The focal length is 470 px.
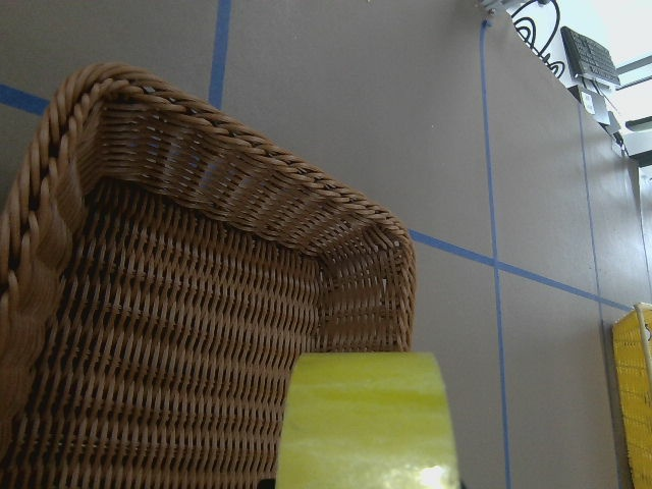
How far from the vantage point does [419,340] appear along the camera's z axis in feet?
1.473

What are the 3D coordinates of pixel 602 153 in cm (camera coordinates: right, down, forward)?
(59.3, -20.0, 101.1)

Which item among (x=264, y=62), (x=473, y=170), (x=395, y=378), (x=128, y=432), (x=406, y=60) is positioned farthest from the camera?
(x=473, y=170)

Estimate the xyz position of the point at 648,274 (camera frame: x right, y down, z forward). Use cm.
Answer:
(77.7, 6.8, 113.5)

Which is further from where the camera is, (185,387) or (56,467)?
(185,387)

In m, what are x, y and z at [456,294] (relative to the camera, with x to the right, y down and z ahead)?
(0.141, 0.052, 0.510)

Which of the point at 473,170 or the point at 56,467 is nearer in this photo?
the point at 56,467

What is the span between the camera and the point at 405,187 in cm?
47.3

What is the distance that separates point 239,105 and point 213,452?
232 millimetres

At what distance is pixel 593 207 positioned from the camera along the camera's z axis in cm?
90.5

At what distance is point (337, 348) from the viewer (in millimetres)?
334

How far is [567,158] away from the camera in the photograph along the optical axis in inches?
33.19

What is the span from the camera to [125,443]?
24.3cm

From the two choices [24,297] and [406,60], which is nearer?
[24,297]

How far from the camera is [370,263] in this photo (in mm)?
344

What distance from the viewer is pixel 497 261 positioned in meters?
0.588

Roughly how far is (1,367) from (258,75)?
261 mm

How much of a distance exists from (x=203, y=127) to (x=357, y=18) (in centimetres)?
28.5

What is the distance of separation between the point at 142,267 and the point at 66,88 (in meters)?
0.101

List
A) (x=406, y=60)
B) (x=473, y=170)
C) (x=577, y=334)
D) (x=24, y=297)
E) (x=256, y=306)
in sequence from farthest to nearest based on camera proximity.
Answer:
(x=577, y=334), (x=473, y=170), (x=406, y=60), (x=256, y=306), (x=24, y=297)

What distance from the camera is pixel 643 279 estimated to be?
3.576 ft

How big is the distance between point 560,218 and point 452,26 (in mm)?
365

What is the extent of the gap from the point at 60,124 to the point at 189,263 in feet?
0.362
